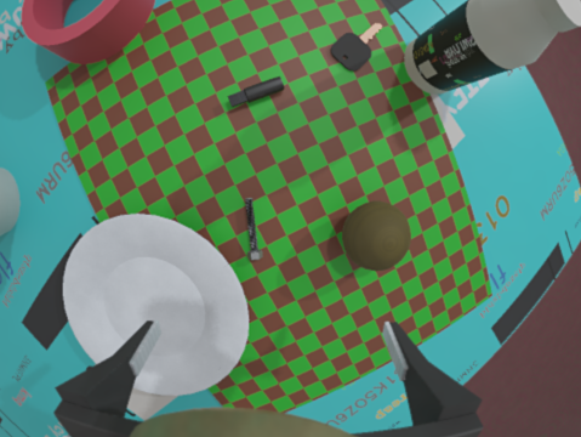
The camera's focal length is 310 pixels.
Q1. Is the key seen at <354, 49> less than 10 centimeters from the camera? Answer yes or no.
A1. no

Q2. I want to know how far the bolt seen at <252, 234> is from the camera. Use centimetres. Round it. Tell me briefly.
A2. Approximately 22 centimeters.

Q3. Could you work out the distance between the key seen at <354, 49> and the ball seen at <376, 236>? Use centimetres. Round it. Tell me briefly.
A3. 14 centimeters or so.

Q4. The plate seen at <164, 288> or the bottle seen at <490, 37>, which one's closer? Tell me briefly.
A4. Going with the bottle.

Q5. What's the camera's distance to the plug seen at <257, 91>? Use centimetres. Round it. Tell me briefly.
A5. Estimated at 20 centimeters.

Q6. What depth would a depth sensor at the camera report for the ball seen at <376, 236>? Use centimetres. Round it. Tell me briefly.
A6. Looks like 18 centimeters.

Q7. Quick one: depth of pixel <268, 222>? Use centimetres. Round it. Tell me briefly.
A7. That's 22 centimeters.

